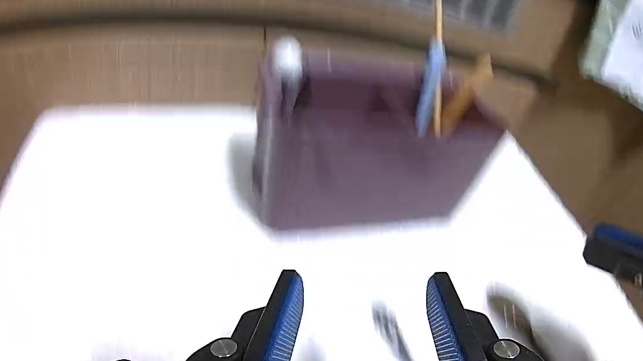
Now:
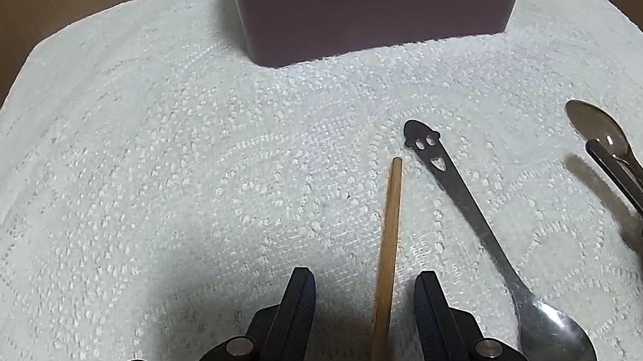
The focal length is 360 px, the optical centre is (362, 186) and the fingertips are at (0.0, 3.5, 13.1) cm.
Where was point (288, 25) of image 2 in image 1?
[299, 207]
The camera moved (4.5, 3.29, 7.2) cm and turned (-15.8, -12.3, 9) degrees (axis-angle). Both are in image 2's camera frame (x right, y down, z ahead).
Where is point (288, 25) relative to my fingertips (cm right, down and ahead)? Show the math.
Same point in image 1: (299, 207)
Lens distortion: too large to triangulate
Depth by eye ≈ 17.3 cm
Right of the camera ≈ -3.9 cm
Down from the camera ≈ -8.5 cm
From the fingertips = (right, down, depth) - fingertips = (-3.9, -8.5, 17.3) - (0.0, 3.5, 13.1) = (-3.9, -12.0, 4.2) cm
Would closing now pinch that exact spot? no
